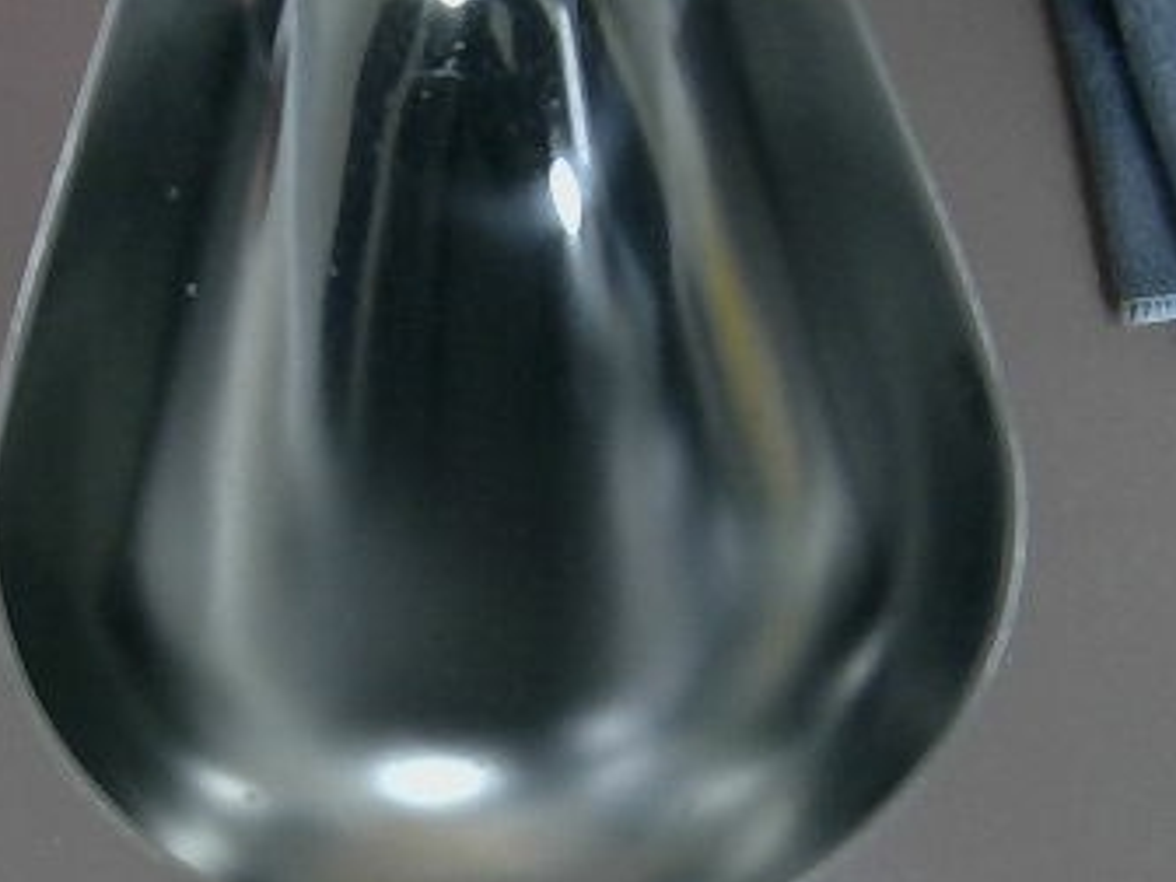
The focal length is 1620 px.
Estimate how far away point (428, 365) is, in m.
0.144
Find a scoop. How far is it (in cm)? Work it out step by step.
Pixel: (502, 495)
Edges: (22, 668), (981, 668)
Span in pixels = 981 - 22 = 959 px
Physical span ≈ 8.6 cm
Depth = focal length × physical span / span in pixels = 1620 × 8.6 / 959 = 14.5 cm
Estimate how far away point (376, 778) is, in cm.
13.1
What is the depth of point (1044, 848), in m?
0.400
